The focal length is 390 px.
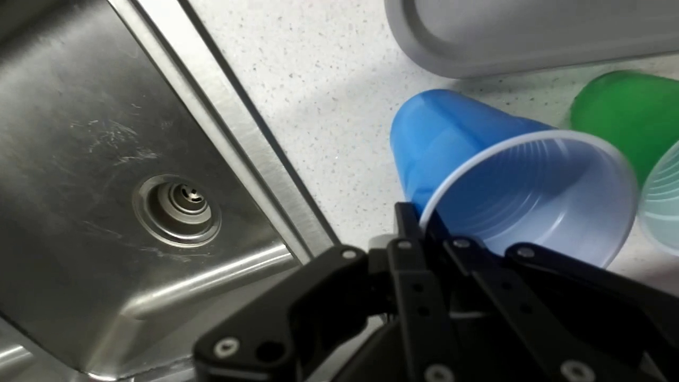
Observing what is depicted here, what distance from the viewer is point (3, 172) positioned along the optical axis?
487mm

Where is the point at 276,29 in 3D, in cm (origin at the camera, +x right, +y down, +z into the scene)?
(-4.7, -11.1, 27.4)

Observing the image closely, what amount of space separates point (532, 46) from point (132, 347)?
0.594m

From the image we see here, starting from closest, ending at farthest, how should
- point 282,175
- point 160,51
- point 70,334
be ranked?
1. point 160,51
2. point 282,175
3. point 70,334

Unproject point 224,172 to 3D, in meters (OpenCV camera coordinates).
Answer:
(-0.150, -0.018, 0.489)

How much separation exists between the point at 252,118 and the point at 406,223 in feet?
0.643

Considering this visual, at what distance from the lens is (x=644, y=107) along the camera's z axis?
0.734ft

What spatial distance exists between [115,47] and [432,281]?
0.443 metres

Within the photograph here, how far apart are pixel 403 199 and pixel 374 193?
0.085 ft

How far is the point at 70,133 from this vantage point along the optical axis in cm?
46.5

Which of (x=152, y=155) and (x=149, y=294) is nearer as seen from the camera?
(x=152, y=155)

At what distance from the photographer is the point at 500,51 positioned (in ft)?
0.872

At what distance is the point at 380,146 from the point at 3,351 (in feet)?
2.493

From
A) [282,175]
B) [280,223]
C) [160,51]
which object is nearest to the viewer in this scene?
[160,51]

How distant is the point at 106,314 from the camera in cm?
55.7

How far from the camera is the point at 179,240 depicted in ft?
1.823

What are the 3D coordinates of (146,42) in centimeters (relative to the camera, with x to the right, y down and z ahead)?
(-14.4, -10.6, 28.4)

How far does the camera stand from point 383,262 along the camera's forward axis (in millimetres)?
123

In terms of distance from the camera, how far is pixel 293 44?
279 millimetres

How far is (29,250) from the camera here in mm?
506

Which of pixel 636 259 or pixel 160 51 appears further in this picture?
pixel 636 259

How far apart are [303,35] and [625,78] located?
0.728ft

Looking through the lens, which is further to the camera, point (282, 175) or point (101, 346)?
point (101, 346)
